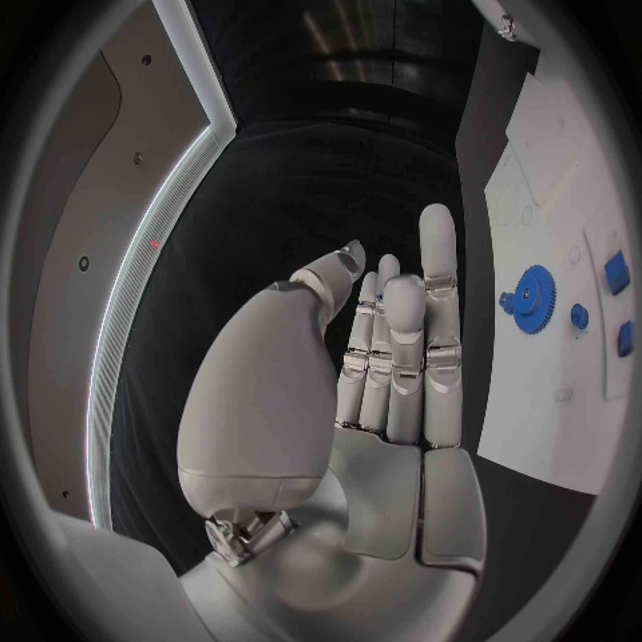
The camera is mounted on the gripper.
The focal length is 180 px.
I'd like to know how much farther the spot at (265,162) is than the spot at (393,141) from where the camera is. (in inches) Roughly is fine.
6 inches.

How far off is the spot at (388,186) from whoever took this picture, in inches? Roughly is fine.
20 inches.

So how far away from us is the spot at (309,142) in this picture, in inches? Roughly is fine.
26 inches.

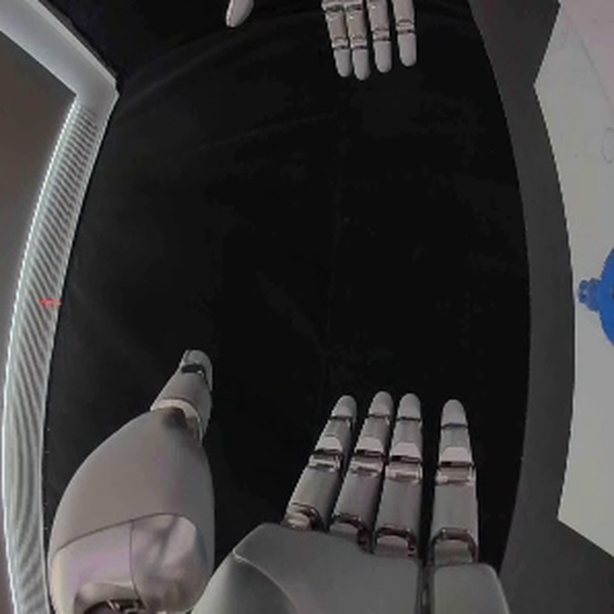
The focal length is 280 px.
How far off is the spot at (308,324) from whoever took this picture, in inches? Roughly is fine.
20 inches.

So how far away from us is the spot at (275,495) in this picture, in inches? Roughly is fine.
19 inches.

